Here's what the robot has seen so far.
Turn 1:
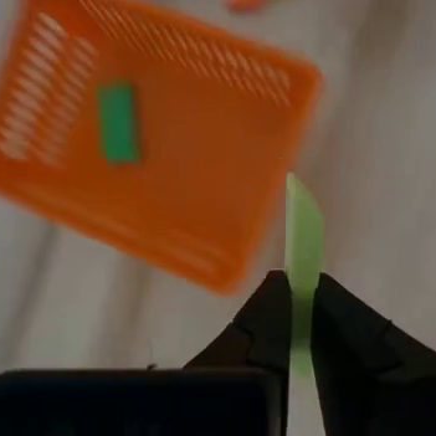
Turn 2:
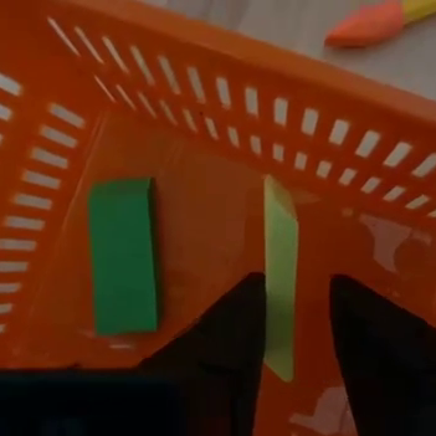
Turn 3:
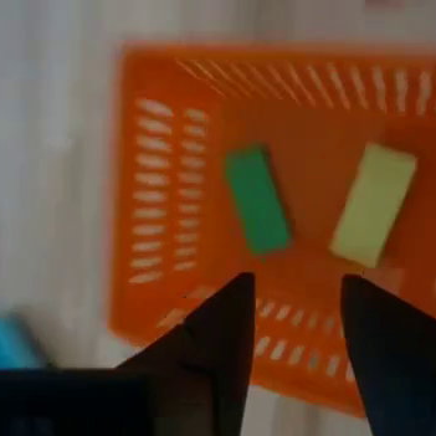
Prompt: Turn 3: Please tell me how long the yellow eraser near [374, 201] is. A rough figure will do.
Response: 5 cm

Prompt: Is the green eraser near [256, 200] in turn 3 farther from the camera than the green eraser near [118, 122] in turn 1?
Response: no

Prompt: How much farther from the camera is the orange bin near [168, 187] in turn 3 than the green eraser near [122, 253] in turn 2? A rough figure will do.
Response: 5 cm

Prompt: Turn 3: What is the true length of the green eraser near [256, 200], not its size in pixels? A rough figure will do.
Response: 5 cm

